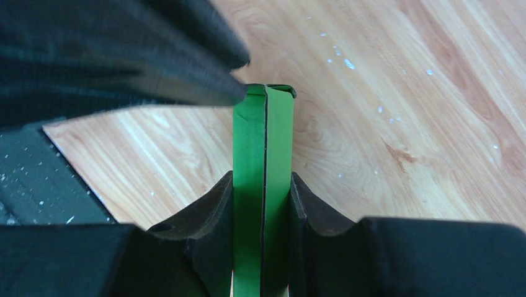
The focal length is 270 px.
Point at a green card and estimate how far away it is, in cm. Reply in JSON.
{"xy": [263, 114], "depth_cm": 9.7}
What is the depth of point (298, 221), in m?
0.082
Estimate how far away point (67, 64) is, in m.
0.037
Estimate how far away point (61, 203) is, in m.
0.209
